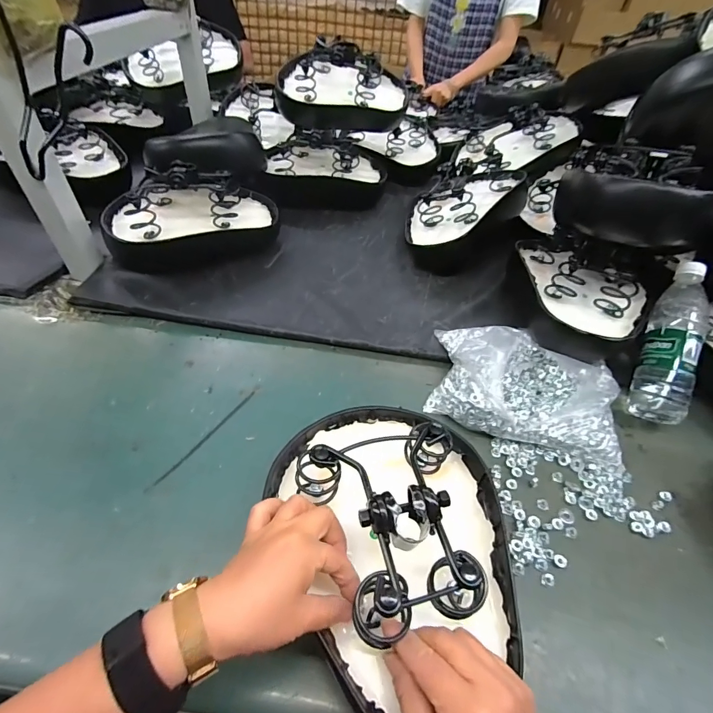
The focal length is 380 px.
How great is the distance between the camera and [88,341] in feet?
1.832

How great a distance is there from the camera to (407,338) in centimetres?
59.4

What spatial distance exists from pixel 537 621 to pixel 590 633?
0.166 ft

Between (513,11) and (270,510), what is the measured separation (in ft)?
5.088

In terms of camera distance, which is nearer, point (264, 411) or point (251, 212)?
point (264, 411)

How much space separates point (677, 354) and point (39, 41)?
2.881 feet

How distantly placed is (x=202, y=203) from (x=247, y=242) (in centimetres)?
12.2

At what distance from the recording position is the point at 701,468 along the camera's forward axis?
18.81 inches

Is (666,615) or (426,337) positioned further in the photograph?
(426,337)

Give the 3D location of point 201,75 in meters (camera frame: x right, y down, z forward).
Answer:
(-0.352, -0.640, 0.873)

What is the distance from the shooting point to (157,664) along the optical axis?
0.227 meters

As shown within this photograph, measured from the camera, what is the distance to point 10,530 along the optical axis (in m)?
0.382

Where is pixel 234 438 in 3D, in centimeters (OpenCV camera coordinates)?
(-15.1, 10.2, 47.8)

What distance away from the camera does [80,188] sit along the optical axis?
2.336ft

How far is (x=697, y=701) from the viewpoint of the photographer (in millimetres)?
344

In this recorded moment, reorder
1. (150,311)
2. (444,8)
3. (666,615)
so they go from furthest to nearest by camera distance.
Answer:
(444,8), (150,311), (666,615)

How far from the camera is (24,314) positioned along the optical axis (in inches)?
23.03

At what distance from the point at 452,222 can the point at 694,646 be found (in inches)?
25.19

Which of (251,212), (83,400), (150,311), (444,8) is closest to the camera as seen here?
(83,400)

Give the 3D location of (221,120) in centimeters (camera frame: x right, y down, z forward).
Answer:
(-31.3, -54.6, 88.9)

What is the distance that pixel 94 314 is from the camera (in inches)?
23.39

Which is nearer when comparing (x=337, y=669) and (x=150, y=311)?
(x=337, y=669)

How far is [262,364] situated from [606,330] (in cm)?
48.7
